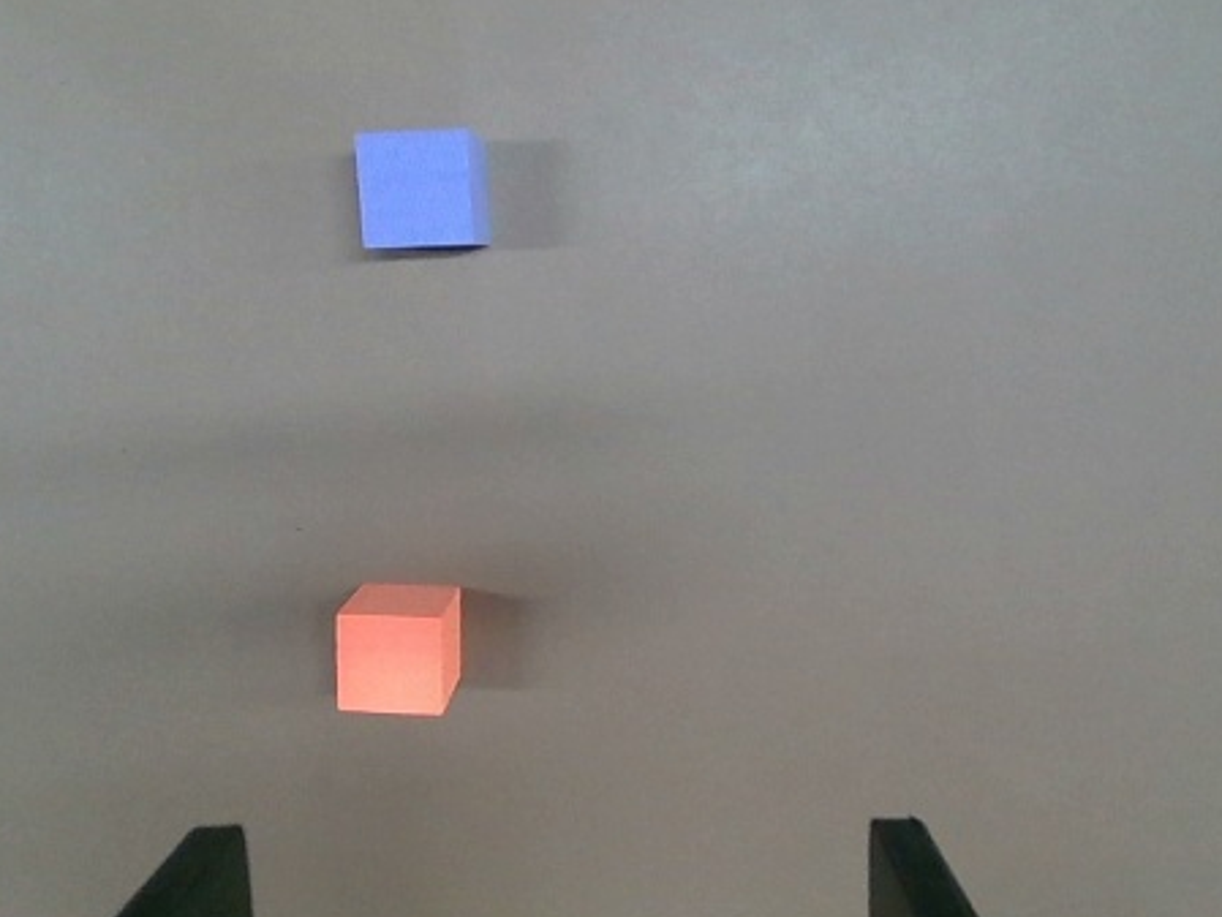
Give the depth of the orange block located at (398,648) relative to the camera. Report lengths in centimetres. 60.3
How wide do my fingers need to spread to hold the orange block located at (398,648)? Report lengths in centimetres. 7.8
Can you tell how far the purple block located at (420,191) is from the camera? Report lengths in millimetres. 552
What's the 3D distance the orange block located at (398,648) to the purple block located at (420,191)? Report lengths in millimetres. 255
